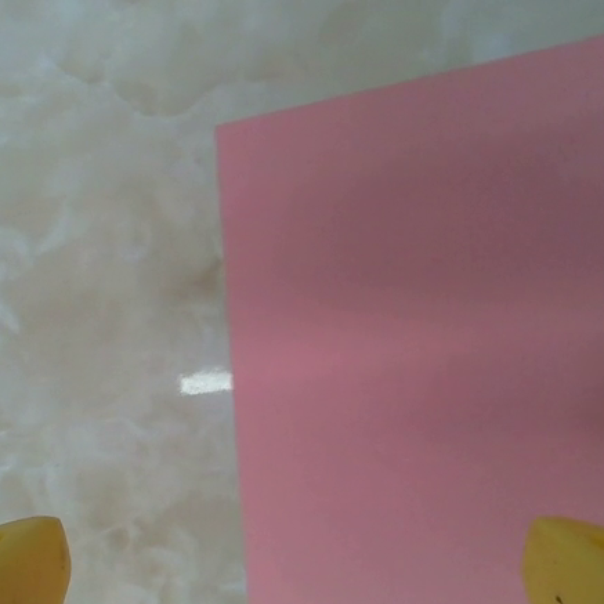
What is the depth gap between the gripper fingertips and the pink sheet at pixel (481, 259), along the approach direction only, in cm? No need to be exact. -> 4
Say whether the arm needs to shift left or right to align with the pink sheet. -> right
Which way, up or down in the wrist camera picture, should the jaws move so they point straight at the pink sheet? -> up
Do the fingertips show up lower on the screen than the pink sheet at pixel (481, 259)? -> yes
